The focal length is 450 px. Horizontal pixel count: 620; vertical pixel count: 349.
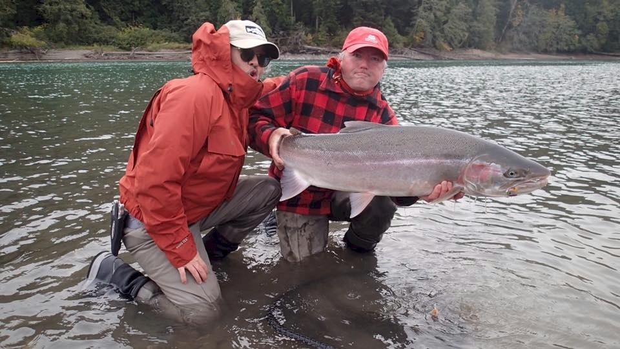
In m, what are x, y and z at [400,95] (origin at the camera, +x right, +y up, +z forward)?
(4.79, 4.14, 23.78)

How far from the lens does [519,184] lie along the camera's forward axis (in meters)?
3.88

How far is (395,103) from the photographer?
20.9 metres

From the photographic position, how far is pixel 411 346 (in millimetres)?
3752

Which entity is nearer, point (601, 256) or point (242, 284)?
point (242, 284)

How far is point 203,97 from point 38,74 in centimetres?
3370

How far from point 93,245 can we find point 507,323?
4664 millimetres

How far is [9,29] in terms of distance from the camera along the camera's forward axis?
51.7 meters

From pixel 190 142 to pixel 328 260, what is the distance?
98.6 inches

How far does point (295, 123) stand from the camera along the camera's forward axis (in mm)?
4969

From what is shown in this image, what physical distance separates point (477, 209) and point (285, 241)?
372 centimetres

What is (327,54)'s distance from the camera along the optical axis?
68.1 meters

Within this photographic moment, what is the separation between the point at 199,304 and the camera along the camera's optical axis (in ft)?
12.8

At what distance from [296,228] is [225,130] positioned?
5.98 ft

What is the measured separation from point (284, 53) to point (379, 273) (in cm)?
6532

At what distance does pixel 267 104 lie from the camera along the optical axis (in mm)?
4801

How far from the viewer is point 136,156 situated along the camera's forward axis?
12.7ft

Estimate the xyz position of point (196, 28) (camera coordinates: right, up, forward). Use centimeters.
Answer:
(-1747, 2242, 6912)

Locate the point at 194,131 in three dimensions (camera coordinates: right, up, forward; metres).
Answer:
(-0.90, 0.33, 3.51)

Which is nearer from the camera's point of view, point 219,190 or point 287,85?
point 219,190

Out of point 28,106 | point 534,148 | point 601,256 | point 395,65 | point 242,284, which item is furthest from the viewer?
point 395,65

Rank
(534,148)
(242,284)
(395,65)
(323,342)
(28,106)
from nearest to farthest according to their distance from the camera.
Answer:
(323,342), (242,284), (534,148), (28,106), (395,65)

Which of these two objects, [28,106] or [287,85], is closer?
[287,85]
